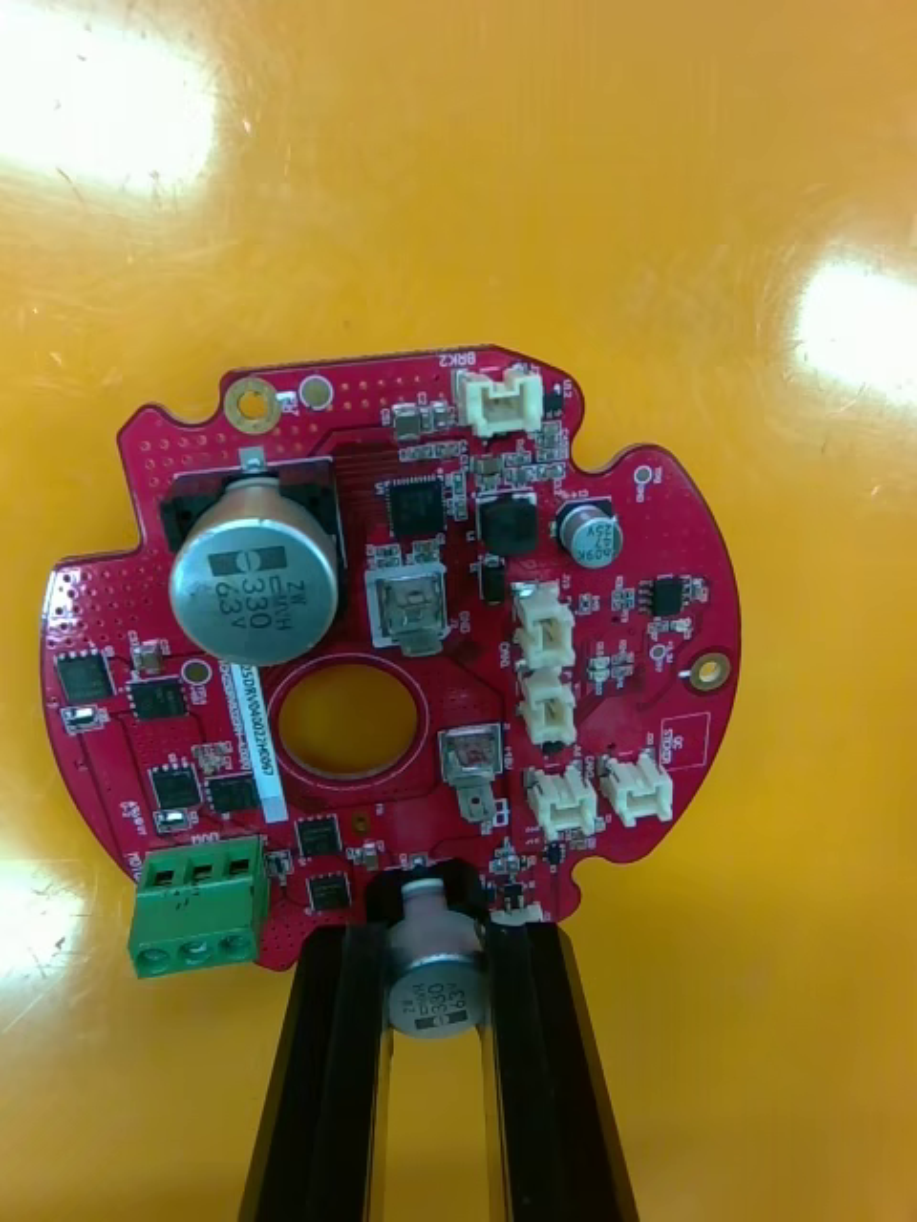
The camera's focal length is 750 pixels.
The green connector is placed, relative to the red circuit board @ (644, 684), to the left in this shot.
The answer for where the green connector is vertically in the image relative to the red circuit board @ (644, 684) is down.
